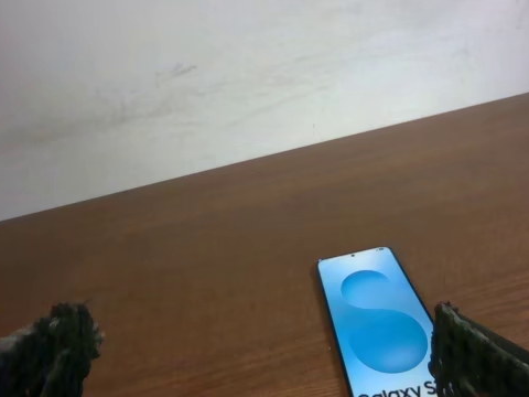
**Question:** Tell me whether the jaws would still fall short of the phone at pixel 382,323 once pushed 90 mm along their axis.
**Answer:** yes

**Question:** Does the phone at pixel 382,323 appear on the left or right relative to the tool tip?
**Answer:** right

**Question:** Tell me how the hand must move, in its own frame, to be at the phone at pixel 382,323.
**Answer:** 90 mm to the right / 141 mm down / 140 mm forward

